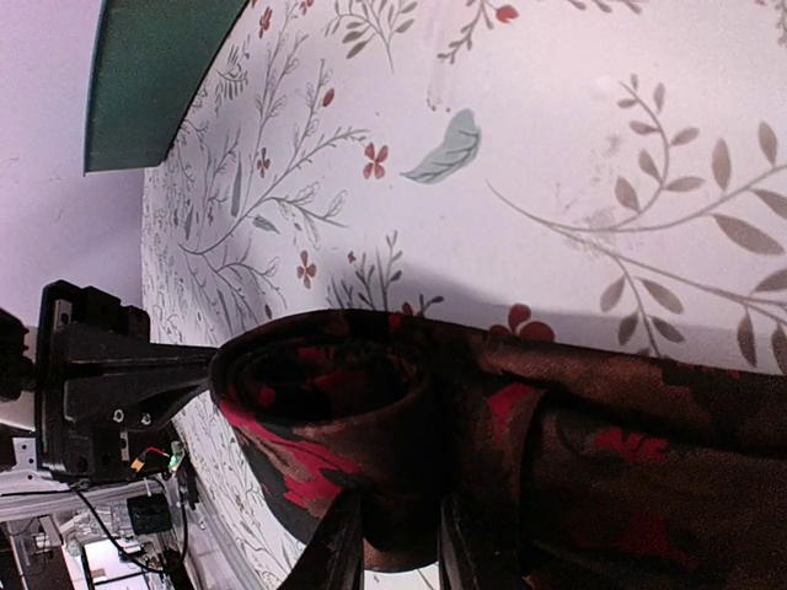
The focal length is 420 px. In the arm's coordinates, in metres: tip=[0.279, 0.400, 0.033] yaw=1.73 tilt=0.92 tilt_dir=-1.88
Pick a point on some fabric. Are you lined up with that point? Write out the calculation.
Fabric: at (621, 467)
Going straight down, the gripper lands at: (401, 507)
Offset right in the picture ≈ 0.047 m
Offset up in the picture ≈ 0.022 m
Picture right, in the arm's axes = (cos(yaw), sin(yaw)) = (cos(1.73), sin(1.73)) = (-0.159, 0.987)
Picture up, in the arm's axes = (-sin(yaw), cos(yaw)) = (-0.987, -0.159)
Move = offset right * picture right + offset up * picture up = 0.047 * (-0.159, 0.987) + 0.022 * (-0.987, -0.159) = (-0.029, 0.043) m
New position = tip + move = (0.279, 0.400) + (-0.029, 0.043) = (0.250, 0.443) m
Distance to move = sqrt((-0.029)^2 + 0.043^2) = 0.052 m
Lined up (within 0.02 m)? 0.052 >= 0.02, so no
